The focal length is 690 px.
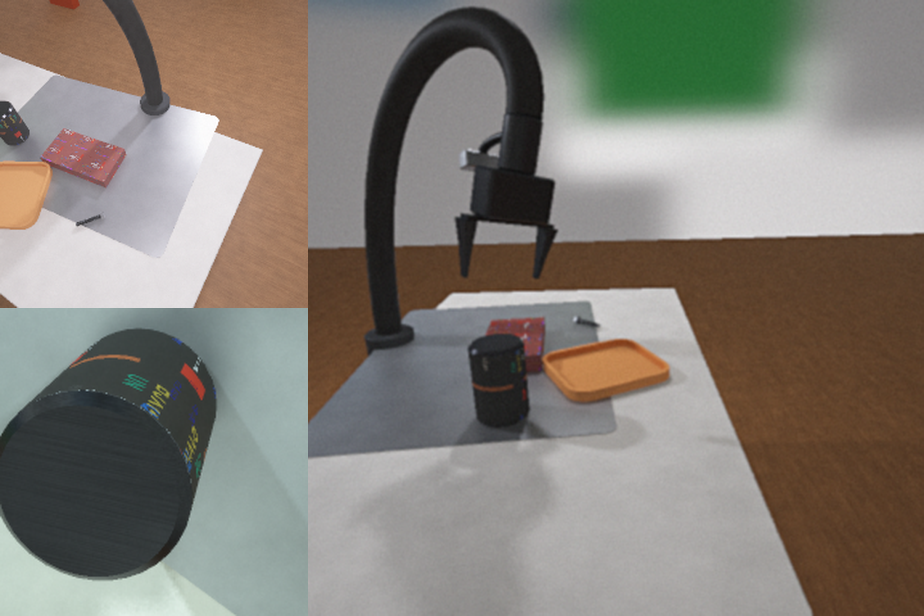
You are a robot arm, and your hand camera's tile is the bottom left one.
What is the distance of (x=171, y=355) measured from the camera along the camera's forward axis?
11.79 inches

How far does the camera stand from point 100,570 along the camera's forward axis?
25.7cm

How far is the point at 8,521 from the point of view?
0.838ft

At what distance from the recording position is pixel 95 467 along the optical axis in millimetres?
241

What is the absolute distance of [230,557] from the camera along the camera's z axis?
0.372 meters
